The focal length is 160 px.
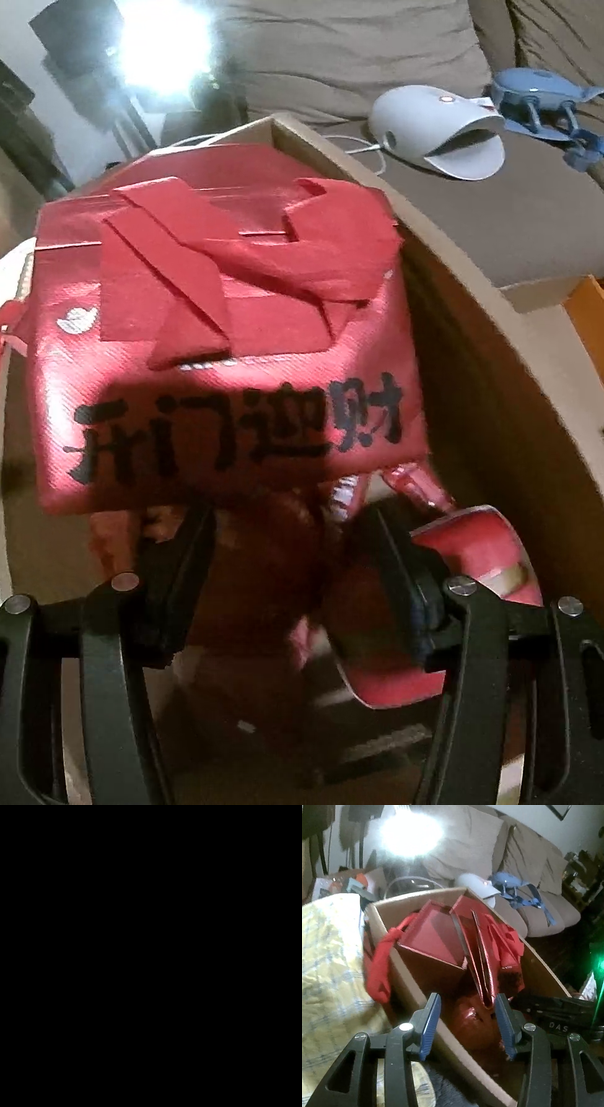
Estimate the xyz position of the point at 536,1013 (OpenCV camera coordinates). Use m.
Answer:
(0.083, 0.058, 0.134)

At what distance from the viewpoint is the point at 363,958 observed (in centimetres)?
23.1

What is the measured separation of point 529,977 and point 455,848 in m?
0.729

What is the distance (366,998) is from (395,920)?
0.178m

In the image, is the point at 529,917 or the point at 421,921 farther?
the point at 529,917

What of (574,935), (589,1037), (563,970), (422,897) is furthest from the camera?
(574,935)

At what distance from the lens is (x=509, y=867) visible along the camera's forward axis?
0.962m

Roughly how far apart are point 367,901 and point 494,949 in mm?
522

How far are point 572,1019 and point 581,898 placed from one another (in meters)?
2.038

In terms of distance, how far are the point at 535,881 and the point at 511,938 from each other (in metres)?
1.281

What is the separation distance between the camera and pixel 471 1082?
142 mm

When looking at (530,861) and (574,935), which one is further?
(574,935)

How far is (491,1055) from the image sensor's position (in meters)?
0.227

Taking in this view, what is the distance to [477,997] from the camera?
0.690 feet

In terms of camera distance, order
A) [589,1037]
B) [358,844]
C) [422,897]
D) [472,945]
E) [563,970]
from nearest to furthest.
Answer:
[589,1037]
[472,945]
[422,897]
[358,844]
[563,970]

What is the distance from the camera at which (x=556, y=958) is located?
1.328m

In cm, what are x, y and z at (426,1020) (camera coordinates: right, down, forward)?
(-1.6, 3.7, 8.5)

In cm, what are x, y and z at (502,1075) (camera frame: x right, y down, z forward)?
(8.2, 21.3, 20.7)

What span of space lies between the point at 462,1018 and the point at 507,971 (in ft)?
0.300

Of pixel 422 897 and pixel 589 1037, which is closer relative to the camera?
pixel 589 1037

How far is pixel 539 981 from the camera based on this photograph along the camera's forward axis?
0.276 meters

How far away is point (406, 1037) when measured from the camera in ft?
0.229

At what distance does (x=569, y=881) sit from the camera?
145.9 cm
